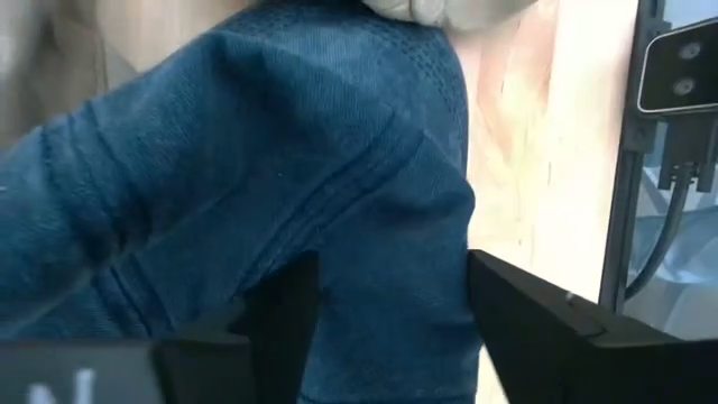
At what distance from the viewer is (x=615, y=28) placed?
21.6 centimetres

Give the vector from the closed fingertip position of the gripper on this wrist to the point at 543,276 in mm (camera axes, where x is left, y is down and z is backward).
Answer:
(-100, 24, -109)

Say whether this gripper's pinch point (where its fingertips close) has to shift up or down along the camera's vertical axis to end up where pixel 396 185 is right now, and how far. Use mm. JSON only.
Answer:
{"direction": "up", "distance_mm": 25}

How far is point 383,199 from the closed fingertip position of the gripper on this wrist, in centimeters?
2.3

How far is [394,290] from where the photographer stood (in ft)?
0.341

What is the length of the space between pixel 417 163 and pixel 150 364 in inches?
3.16

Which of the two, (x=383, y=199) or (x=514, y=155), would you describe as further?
(x=514, y=155)

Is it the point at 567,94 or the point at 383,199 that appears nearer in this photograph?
the point at 383,199

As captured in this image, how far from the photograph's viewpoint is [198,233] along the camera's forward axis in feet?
0.329

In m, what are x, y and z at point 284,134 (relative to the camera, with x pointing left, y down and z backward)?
(0.020, -0.019, -0.096)

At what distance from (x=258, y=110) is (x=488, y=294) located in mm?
75

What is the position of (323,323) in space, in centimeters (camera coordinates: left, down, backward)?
(1.1, 3.5, -10.9)

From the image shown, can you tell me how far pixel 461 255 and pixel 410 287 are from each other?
0.059 ft

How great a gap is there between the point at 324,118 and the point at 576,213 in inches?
7.53

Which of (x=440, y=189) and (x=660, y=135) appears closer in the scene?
(x=440, y=189)

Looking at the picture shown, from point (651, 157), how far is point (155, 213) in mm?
255

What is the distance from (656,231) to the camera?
219mm

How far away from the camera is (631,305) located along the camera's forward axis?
0.775 feet

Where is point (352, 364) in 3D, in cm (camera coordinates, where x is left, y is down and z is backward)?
(0.3, 4.8, -11.0)

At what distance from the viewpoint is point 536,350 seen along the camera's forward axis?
71mm

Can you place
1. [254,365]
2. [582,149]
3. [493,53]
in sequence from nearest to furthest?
1. [254,365]
2. [493,53]
3. [582,149]

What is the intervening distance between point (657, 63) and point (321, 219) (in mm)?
217

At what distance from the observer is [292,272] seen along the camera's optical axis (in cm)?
8.7

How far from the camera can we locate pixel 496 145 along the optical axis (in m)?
0.201

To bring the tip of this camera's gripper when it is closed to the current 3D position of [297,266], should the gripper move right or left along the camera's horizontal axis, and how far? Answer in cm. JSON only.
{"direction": "left", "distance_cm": 2.6}

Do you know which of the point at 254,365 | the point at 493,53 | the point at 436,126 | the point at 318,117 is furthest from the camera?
the point at 493,53

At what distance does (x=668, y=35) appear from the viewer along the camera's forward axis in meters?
0.196
